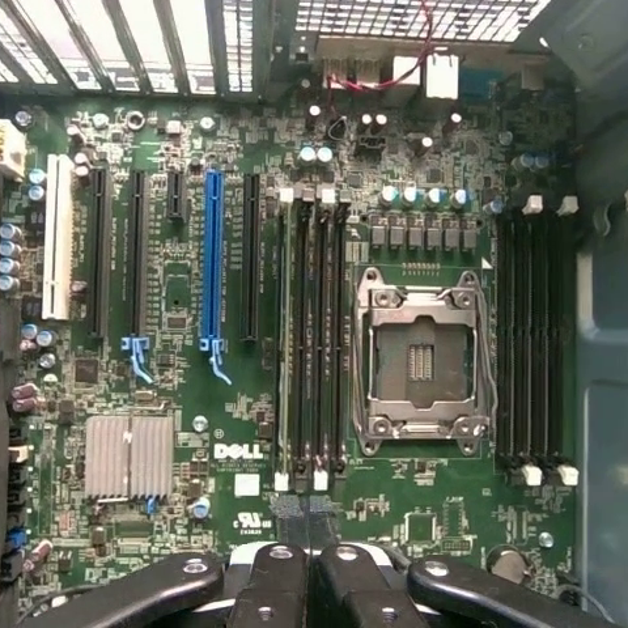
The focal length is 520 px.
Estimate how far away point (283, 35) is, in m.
0.26
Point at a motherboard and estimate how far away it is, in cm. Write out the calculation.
Location: (280, 334)
Opposite edges: (20, 340), (570, 335)
Size in pixels = sqrt((570 - 20)^2 + (340 - 335)^2) = 550 px
Actual size ≈ 30.4 cm
Depth = focal length * actual size / size in pixels = 520 * 30.4 / 550 = 28.7 cm
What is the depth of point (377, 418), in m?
0.28
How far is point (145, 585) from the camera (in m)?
0.08
